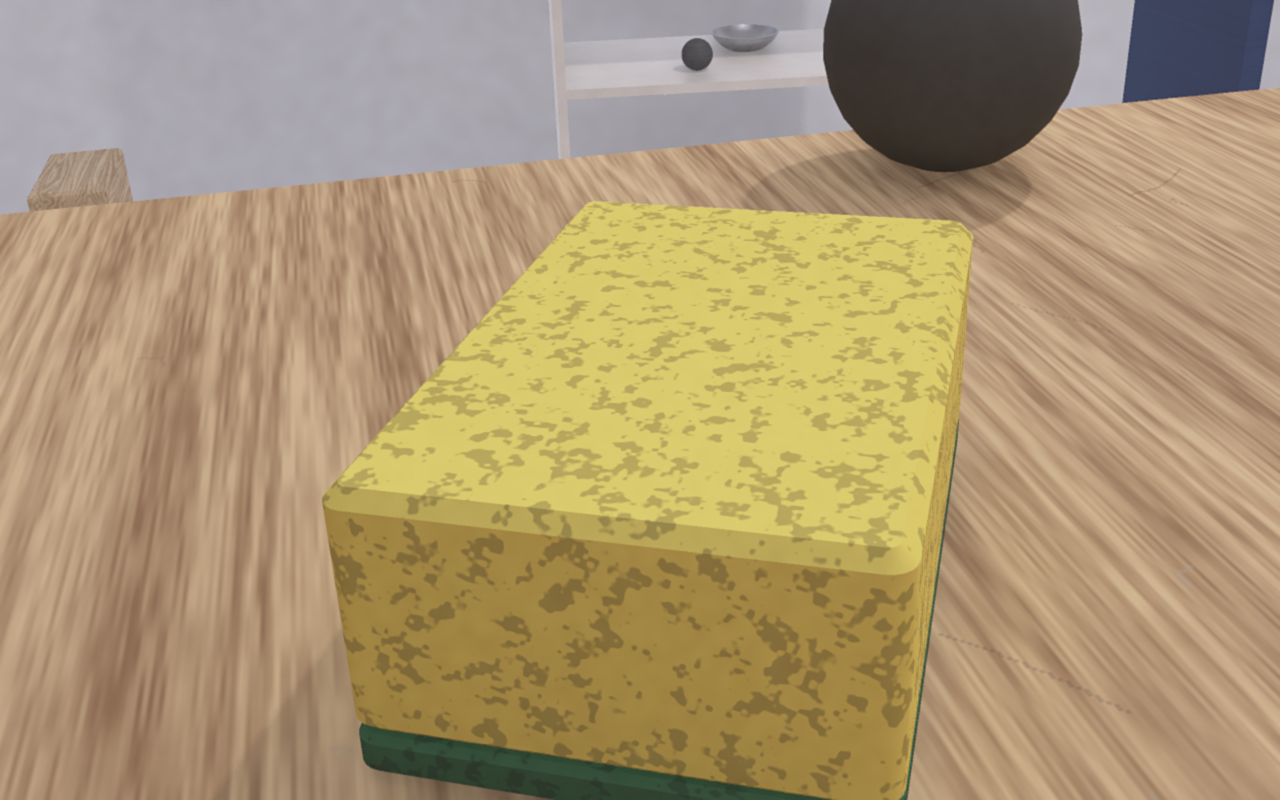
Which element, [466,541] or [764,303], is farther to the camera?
[764,303]

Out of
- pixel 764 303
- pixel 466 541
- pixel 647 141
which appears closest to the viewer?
pixel 466 541

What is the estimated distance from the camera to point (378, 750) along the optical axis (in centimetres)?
17.3

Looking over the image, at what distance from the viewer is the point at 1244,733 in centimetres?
17.6

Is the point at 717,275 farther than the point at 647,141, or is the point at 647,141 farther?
the point at 647,141

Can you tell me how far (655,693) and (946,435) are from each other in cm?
5.7

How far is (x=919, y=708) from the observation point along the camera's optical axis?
0.586 feet

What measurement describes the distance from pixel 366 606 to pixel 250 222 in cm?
22.4

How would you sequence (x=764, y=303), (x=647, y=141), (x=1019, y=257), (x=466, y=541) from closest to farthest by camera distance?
(x=466, y=541)
(x=764, y=303)
(x=1019, y=257)
(x=647, y=141)

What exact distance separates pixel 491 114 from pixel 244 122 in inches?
17.60

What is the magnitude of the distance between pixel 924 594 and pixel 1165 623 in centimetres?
5.5

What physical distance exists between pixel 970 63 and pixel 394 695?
9.26 inches

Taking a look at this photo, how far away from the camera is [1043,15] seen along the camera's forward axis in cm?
34.1

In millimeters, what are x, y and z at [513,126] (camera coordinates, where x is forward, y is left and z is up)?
(2590, 234, 505)

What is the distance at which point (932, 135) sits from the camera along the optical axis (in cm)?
35.4

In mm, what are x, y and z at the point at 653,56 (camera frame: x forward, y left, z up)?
(2038, -20, 499)

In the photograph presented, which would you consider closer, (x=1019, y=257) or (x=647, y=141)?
(x=1019, y=257)

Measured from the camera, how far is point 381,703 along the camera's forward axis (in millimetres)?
169

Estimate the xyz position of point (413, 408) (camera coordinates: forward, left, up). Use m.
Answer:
(0.175, 0.028, -0.001)

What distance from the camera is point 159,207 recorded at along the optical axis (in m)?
0.377

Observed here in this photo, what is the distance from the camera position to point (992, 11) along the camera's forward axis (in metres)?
0.337

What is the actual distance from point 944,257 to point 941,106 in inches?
5.69

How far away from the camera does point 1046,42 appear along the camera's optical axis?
1.126 feet
